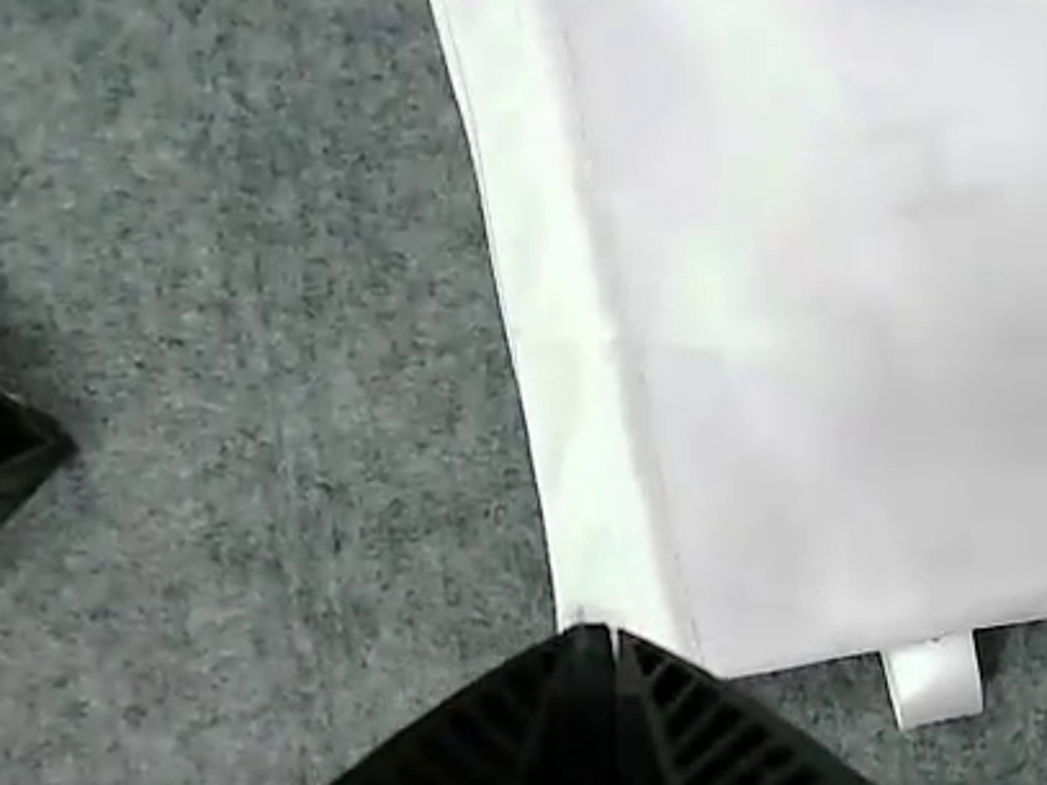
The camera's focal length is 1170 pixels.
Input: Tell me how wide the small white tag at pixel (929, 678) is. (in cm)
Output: 1.5 cm
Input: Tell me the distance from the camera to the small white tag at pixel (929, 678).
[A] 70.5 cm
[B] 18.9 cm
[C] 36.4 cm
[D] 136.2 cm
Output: [B] 18.9 cm
